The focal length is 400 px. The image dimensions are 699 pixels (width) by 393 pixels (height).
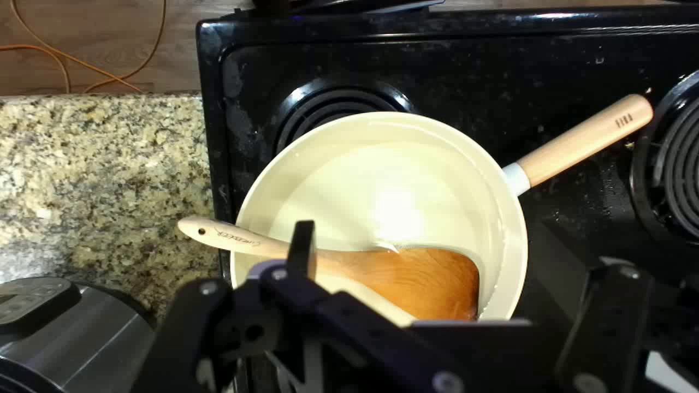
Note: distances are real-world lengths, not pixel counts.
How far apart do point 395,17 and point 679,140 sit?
32.3 cm

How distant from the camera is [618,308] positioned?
0.309 ft

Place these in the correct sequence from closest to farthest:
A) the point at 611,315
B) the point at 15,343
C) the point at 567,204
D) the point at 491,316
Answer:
1. the point at 611,315
2. the point at 15,343
3. the point at 491,316
4. the point at 567,204

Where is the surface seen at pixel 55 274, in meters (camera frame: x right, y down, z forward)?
(-0.358, 0.094, 0.484)

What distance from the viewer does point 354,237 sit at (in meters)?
0.42

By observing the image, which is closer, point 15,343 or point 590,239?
point 15,343

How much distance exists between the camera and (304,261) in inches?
5.01

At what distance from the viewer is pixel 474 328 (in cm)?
9.7

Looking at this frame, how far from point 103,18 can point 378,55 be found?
1.20 meters

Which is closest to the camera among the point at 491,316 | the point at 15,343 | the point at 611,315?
the point at 611,315

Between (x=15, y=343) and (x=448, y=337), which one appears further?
(x=15, y=343)

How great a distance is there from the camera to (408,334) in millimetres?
85

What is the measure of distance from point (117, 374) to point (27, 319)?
0.09 meters

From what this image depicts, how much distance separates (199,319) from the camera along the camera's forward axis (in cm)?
9.6

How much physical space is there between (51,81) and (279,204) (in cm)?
124.4

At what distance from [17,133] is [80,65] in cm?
96.7

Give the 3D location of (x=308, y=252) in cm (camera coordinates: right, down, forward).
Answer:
(-1.4, 1.8, 13.2)

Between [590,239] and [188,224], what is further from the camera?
[590,239]

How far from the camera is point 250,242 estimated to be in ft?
1.16

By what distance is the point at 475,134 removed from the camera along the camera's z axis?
43.5cm

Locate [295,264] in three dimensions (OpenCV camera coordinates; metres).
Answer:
(-0.018, 0.021, 0.126)

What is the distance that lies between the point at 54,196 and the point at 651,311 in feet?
1.84

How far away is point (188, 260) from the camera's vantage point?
19.37 inches
